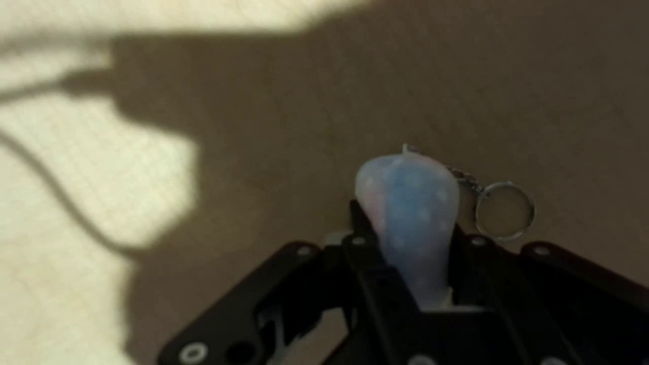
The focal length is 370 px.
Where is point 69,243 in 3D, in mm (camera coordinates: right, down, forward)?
(-136, 31, 196)

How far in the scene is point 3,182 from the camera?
0.640 feet

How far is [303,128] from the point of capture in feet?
0.583

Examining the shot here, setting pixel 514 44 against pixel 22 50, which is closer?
pixel 514 44

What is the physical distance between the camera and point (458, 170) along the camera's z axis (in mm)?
173

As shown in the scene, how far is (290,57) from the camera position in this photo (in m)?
0.174

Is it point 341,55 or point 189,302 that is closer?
point 341,55

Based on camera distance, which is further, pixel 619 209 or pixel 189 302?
pixel 189 302

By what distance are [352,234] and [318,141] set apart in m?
0.062

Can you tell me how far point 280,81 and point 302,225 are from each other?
70mm

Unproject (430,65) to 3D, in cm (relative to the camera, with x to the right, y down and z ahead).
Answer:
(4.7, -5.4, 16.9)

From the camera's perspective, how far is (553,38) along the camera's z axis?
163 millimetres

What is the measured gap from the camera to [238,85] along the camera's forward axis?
0.585 ft

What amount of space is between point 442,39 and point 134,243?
7.14 inches

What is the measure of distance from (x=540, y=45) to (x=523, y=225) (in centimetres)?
8.1

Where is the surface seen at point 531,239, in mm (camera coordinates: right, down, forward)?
(95, 26, 174)

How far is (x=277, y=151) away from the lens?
18.0 centimetres

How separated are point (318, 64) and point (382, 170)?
60mm

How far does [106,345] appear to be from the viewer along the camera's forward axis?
200 millimetres

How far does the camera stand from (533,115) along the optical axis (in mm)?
168

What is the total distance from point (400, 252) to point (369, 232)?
0.56 inches
